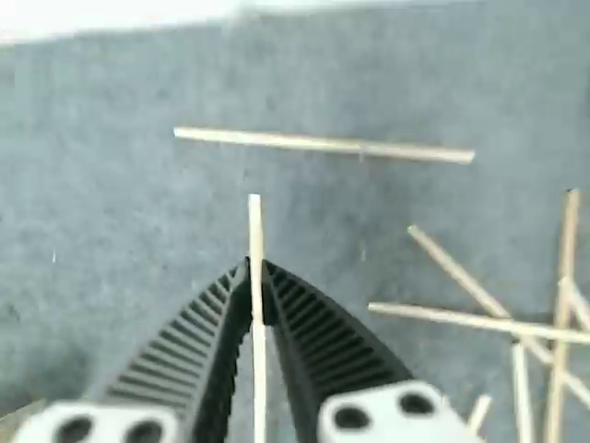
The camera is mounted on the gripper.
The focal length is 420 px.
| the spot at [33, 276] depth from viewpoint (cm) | 25.4 |
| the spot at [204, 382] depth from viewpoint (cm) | 8.4 |
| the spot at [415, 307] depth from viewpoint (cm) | 24.3 |
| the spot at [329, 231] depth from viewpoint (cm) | 25.6 |
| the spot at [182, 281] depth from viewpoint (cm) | 25.1 |
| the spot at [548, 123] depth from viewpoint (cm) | 27.0 |
